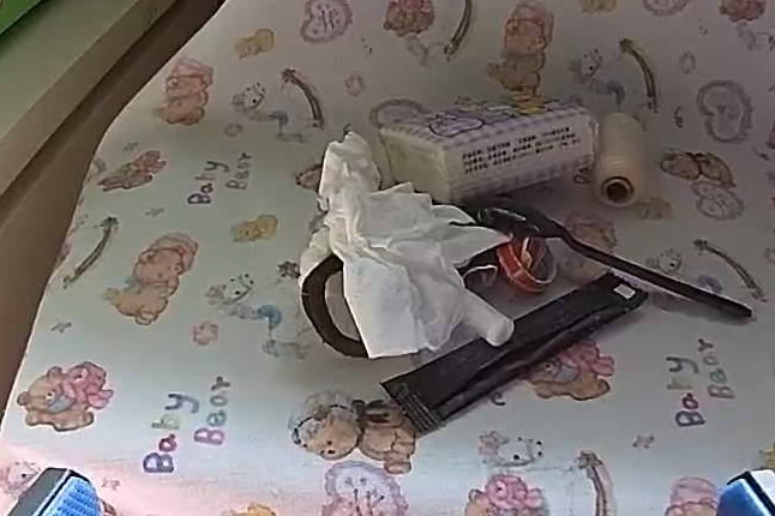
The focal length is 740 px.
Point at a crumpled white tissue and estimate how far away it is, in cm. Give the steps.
Location: (400, 259)
Edges: (320, 215), (503, 342)
Apparent size = sqrt((503 - 320)^2 + (342 - 215)^2) = 223 px
Real size ≈ 7.4 cm
Depth = focal length * real size / apparent size = 740 * 7.4 / 223 = 24.6 cm
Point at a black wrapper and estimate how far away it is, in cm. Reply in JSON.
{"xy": [514, 355], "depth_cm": 24.1}
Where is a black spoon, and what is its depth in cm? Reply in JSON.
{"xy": [622, 259], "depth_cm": 27.3}
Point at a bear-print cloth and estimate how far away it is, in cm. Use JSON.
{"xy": [712, 1], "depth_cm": 33.1}
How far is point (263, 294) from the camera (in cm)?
26.8
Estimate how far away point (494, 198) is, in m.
0.287
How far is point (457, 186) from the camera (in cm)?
27.8
